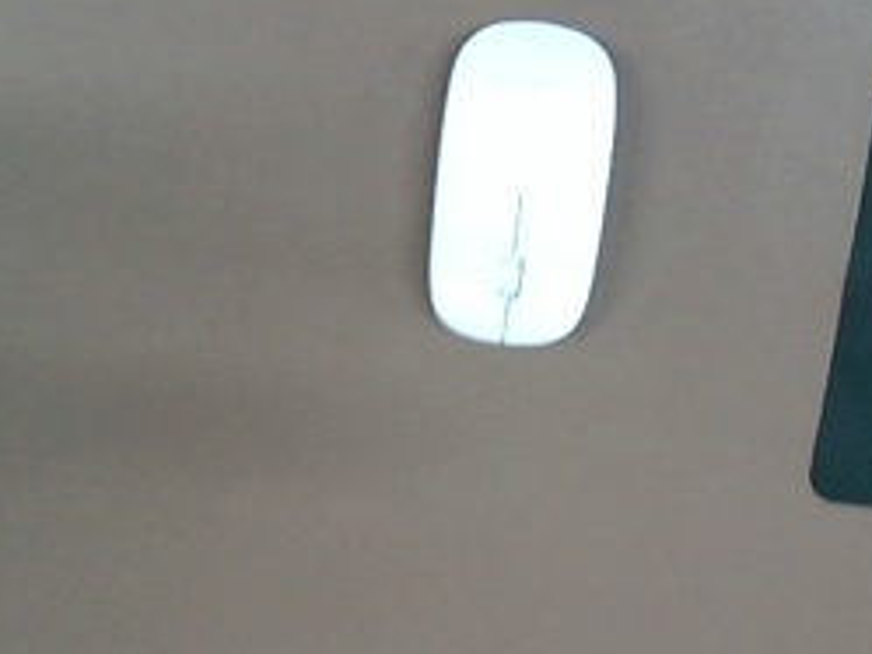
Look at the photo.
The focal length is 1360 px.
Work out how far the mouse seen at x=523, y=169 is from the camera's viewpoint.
Roughly 46.4 centimeters from the viewpoint.
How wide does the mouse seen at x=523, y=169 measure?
That'd be about 5.7 centimeters.
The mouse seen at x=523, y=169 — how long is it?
It's 11.3 centimeters long.
